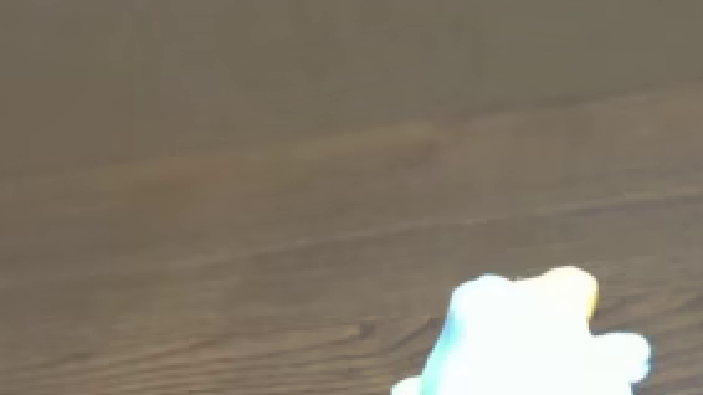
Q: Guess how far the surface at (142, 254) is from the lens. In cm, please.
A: 52.1 centimetres
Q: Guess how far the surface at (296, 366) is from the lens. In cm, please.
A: 38.7 centimetres
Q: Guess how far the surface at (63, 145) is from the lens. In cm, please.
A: 67.2 centimetres
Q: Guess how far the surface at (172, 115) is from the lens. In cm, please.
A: 64.5 centimetres
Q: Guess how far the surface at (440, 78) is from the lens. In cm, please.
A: 60.3 centimetres
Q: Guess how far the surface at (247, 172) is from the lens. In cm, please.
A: 60.0 centimetres
